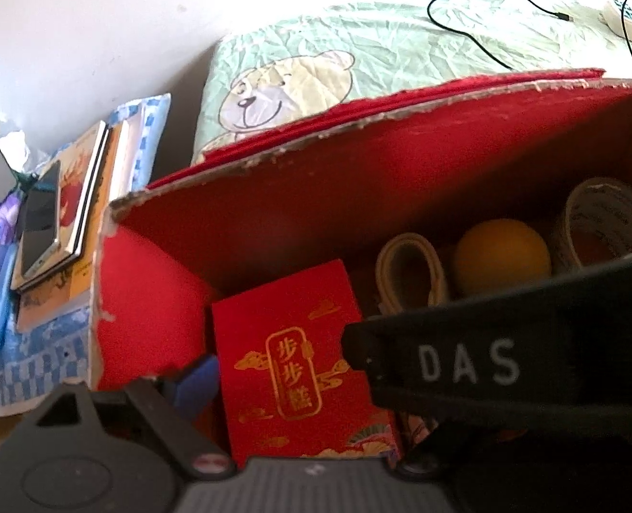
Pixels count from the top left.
| camera depth of point <365, 290> | 0.213 metres |
| depth at point <309, 253> | 0.204 metres |
| farther one between point <338, 376> and point <112, 352> | point <338, 376> |
| camera range to point <208, 372> | 0.124 metres |
